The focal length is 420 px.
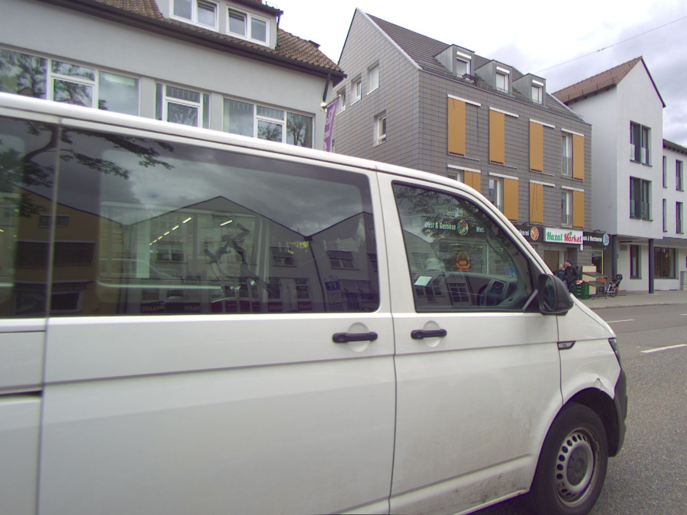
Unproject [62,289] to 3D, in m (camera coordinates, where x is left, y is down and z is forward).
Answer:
(1.73, 0.19, 2.68)

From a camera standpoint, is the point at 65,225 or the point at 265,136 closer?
the point at 65,225

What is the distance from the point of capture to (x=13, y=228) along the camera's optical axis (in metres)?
1.27

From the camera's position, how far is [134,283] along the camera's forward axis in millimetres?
2884

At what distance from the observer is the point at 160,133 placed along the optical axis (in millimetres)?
1329

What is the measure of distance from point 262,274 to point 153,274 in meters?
0.36

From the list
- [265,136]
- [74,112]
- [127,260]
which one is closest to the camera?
[74,112]

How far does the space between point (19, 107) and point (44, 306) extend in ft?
6.11

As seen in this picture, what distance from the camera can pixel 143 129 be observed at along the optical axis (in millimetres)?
1474

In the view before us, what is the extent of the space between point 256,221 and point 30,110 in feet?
2.39

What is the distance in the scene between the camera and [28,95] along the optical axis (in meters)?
1.21

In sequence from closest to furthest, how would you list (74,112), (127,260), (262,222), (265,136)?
(74,112) < (127,260) < (265,136) < (262,222)

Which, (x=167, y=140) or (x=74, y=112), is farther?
(x=167, y=140)

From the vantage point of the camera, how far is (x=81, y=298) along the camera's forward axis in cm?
276

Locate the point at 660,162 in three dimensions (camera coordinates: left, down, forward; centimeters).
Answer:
(-2419, -701, 3139)

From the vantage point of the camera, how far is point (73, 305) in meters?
2.74

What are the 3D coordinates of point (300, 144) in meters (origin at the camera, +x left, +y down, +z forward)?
(0.16, -0.41, 1.59)

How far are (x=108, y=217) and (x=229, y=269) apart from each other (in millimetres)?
440

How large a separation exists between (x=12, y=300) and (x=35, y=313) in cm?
14

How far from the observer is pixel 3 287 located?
2.54 m

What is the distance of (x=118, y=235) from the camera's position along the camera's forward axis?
1341 mm

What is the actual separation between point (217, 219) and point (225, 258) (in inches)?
5.3

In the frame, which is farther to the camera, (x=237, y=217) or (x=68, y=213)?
(x=237, y=217)
